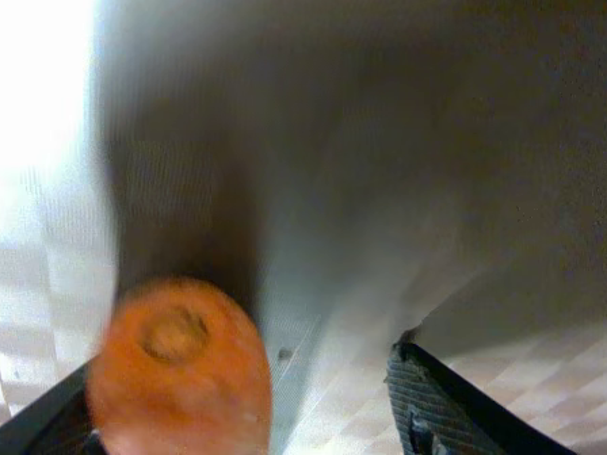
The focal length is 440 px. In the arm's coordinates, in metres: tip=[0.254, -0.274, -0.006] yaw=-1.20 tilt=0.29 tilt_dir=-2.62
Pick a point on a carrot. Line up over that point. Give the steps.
Carrot: pixel (179, 378)
Where the gripper would land: (254, 355)
Gap right in the image ≈ -0.012 m
Gap up in the image ≈ 0.023 m (as if seen from straight overhead; perspective puts the point's pixel below the landing spot)
Image right, in the arm's axes = (cos(yaw), sin(yaw)) = (cos(-1.20), sin(-1.20)) = (0.362, -0.932)
Image up, in the arm's axes = (-sin(yaw), cos(yaw)) = (0.932, 0.362)
Move = gap right × image right + gap up × image up = -0.012 × (0.362, -0.932) + 0.023 × (0.932, 0.362) = (0.017, 0.020) m
New position = tip + move = (0.254, -0.274) + (0.017, 0.020) = (0.271, -0.254) m
Distance to move = √(0.017² + 0.020²) = 0.026 m
Lined up to begin with (within 0.02 m)? 0.026 ≥ 0.02, so no
